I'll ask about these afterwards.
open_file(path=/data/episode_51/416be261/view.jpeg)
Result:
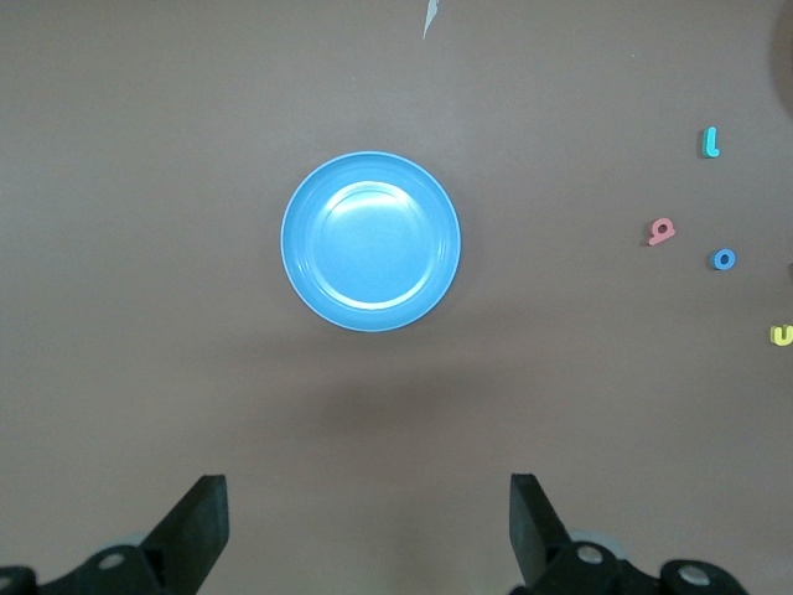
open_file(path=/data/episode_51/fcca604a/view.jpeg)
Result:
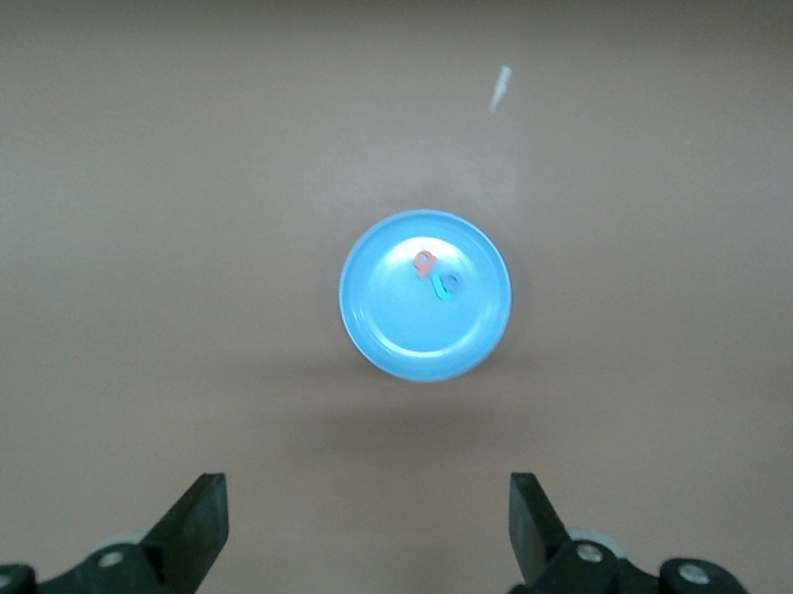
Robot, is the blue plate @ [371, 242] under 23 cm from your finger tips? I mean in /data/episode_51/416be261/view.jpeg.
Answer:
Nope
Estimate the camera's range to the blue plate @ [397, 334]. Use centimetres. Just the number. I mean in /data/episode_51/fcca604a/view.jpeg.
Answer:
57.3
